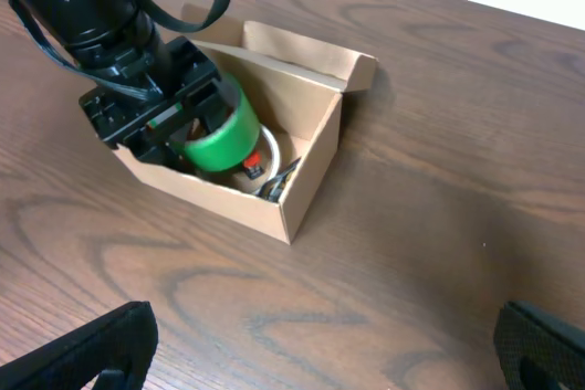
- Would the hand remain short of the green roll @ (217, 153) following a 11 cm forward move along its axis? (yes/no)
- yes
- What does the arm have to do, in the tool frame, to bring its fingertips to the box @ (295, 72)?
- left: 2.9 cm, then up: 3.7 cm, then forward: 29.9 cm
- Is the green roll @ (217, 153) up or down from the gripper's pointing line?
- down
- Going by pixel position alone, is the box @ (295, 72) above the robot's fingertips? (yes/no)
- yes
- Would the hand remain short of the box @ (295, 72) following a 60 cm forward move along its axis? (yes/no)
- no
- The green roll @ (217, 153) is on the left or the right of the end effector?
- left
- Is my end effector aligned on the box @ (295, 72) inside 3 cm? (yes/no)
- no
